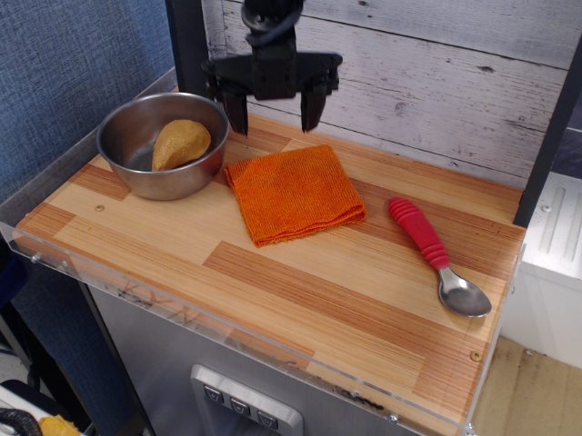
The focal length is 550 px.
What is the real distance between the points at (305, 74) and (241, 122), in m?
0.069
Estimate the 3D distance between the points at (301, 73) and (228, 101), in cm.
6.0
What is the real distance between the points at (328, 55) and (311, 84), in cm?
2.5
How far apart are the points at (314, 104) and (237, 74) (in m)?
0.065
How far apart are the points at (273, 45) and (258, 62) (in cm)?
1.6
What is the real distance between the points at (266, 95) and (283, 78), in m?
0.019
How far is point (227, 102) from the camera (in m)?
0.423
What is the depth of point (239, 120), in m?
0.441
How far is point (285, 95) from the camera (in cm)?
39.3
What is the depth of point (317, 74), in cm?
42.0
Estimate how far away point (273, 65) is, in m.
0.370
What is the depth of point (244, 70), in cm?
40.8
